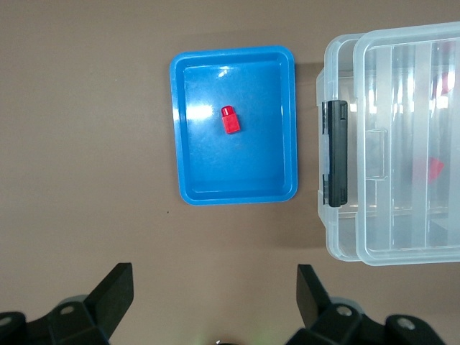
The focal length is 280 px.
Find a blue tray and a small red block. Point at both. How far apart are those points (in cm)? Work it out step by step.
Blue tray: at (187, 187), depth ~ 63.7 cm
Small red block: at (230, 121), depth ~ 60.0 cm
Difference across the image ~ 17.5 cm
Depth difference = 63.7 - 60.0 = 3.7 cm
Straight-line distance = sqrt(difference across the image**2 + depth difference**2) = sqrt(17.5**2 + 3.7**2) = 17.9 cm
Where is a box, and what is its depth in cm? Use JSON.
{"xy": [338, 244], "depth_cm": 50.8}
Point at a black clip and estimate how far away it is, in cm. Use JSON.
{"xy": [336, 152], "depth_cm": 46.4}
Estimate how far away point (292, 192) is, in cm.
62.0
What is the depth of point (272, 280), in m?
0.68
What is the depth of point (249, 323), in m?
0.70
